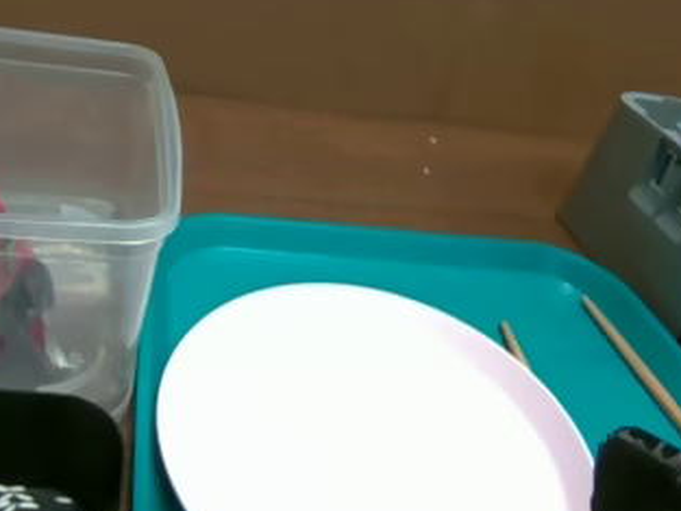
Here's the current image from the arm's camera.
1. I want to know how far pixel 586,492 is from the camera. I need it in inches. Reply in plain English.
From where the picture was taken, pixel 586,492 is about 12.1 in away.
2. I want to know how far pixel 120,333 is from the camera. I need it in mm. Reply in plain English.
Looking through the camera, pixel 120,333 is about 264 mm away.
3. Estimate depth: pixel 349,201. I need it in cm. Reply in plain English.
Pixel 349,201 sits 51.3 cm from the camera.
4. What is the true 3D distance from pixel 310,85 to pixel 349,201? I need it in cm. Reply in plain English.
From pixel 310,85 to pixel 349,201 it is 16.0 cm.
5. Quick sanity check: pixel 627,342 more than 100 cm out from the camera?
Nope.
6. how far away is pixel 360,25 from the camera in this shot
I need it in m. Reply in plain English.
Pixel 360,25 is at a depth of 0.601 m.
